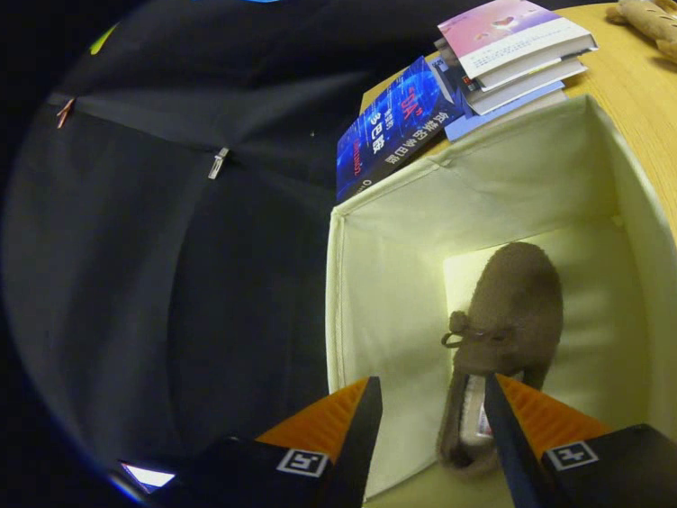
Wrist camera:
What depth does the camera see the spot at (238,293) at?
77.6 cm
Assess if the leaning blue book at (398,130) is at a larger distance from the camera than the open cream fabric storage box at (398,278).
yes
Range to the spot at (404,169)?
18.0 cm
Tell me which of the spot at (220,91) and the spot at (361,271) sits nearer to the lens.
the spot at (361,271)
If you stretched a string from the leaning blue book at (398,130) straight to the open cream fabric storage box at (398,278), how long would it be?
24.9 cm
How far is the spot at (491,91) from me, looking through this camera?
25.1 cm
How far does the camera sit from the spot at (581,322)?
18.0 cm
